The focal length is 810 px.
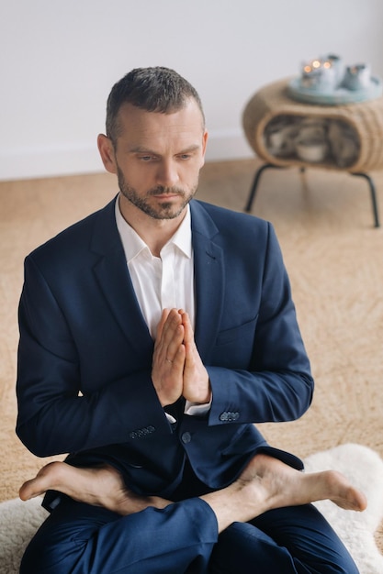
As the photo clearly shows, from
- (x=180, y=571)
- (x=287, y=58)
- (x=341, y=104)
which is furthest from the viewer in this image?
(x=287, y=58)

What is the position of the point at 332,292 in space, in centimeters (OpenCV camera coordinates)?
(51, 2, 290)

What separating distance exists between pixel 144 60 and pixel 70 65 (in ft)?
1.18

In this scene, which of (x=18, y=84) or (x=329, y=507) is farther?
(x=18, y=84)

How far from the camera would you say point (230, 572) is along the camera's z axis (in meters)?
1.43

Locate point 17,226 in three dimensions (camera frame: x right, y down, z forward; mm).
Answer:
(-733, -254, 3410)

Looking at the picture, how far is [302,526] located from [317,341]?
115 centimetres

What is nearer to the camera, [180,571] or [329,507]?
[180,571]

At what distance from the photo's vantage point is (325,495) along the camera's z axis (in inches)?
61.1

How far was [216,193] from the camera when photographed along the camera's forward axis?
373 cm

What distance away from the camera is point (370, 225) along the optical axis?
338cm

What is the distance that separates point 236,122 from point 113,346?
9.26 feet

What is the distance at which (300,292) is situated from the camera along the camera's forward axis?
2.89 meters

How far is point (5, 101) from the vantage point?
380 cm

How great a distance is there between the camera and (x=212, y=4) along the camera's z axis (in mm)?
3822

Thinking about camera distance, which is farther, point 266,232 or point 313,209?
point 313,209

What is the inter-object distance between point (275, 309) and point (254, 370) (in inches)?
5.5

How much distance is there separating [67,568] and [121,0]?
2.94 meters

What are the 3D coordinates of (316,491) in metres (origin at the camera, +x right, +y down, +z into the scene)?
(0.24, 0.39, 1.55)

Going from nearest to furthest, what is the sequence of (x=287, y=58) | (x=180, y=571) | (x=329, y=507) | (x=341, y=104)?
(x=180, y=571) → (x=329, y=507) → (x=341, y=104) → (x=287, y=58)

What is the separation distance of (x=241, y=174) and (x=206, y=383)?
2.61 m

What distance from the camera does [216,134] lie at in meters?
4.10

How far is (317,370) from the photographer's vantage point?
247cm
